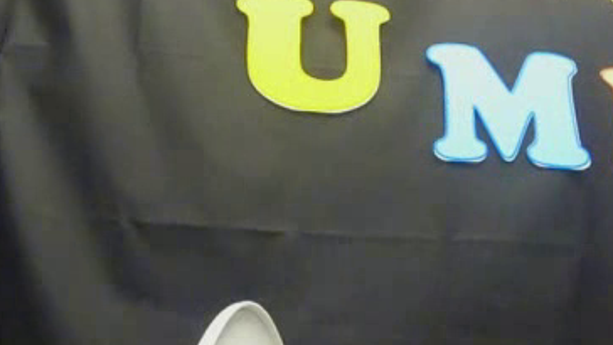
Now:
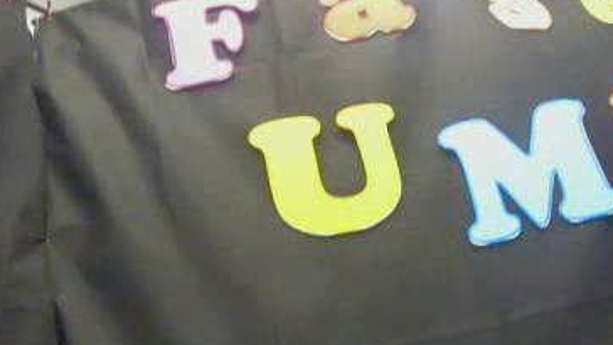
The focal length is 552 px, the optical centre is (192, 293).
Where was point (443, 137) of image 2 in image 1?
[433, 51]
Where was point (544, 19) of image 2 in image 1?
out of view
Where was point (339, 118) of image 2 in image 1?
[334, 7]
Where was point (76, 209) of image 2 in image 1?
[40, 32]
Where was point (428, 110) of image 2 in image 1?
[425, 24]
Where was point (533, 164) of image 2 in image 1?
[513, 101]
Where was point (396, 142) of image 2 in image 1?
[385, 42]
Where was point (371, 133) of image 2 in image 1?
[362, 28]
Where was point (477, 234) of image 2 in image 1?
[442, 149]
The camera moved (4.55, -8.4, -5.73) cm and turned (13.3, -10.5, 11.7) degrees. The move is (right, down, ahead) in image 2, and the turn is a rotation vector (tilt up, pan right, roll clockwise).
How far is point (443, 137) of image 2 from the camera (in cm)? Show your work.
Match in image 1: (433, 51)
Lens distortion: too large to triangulate
Depth by eye ≈ 107.9 cm
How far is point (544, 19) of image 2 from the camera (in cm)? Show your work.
Match in image 1: out of view, so can't triangulate
Depth by eye ≈ 103.9 cm
